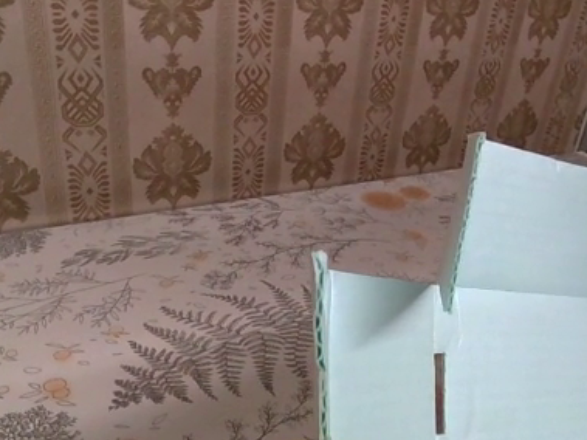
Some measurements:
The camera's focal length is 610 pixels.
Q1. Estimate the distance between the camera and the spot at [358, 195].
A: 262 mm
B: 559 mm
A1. B: 559 mm

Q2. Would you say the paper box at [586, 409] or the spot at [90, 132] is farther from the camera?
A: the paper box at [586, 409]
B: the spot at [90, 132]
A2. B: the spot at [90, 132]

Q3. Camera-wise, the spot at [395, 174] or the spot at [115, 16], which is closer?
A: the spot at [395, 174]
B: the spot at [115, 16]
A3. B: the spot at [115, 16]

